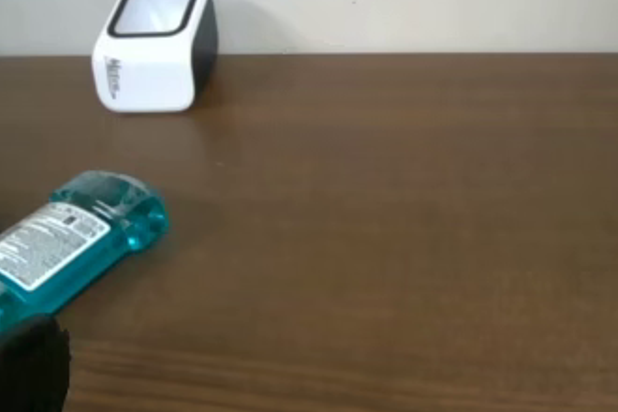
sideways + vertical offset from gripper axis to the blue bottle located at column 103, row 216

0.149 m left / 0.125 m down.

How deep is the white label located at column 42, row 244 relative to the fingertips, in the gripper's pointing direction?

Roughly 0.204 m.

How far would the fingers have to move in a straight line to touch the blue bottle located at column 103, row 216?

Roughly 0.301 m.

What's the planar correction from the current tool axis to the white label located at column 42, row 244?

0.174 m left / 0.126 m down.

